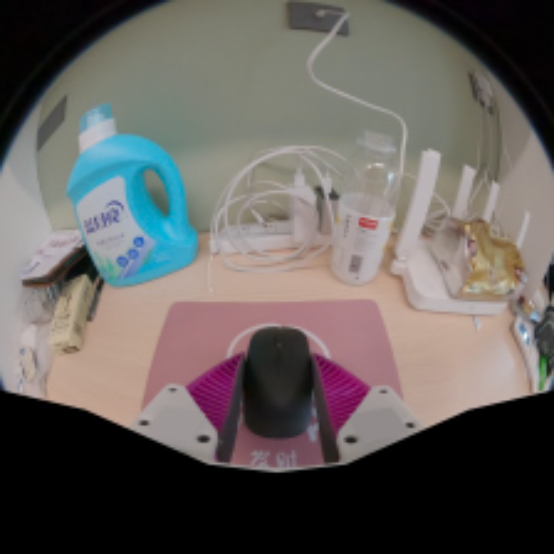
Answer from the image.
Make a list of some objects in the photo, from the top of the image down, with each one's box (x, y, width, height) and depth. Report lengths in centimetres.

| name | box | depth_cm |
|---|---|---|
| blue detergent bottle | [67, 104, 131, 183] | 22.2 |
| clear plastic bottle | [331, 131, 70, 153] | 19.4 |
| white wifi router | [391, 151, 138, 166] | 21.9 |
| white power adapter | [292, 168, 27, 77] | 26.7 |
| white power strip | [210, 220, 82, 32] | 31.7 |
| white power strip | [210, 232, 121, 23] | 30.9 |
| pink mouse pad | [143, 299, 260, 168] | 22.1 |

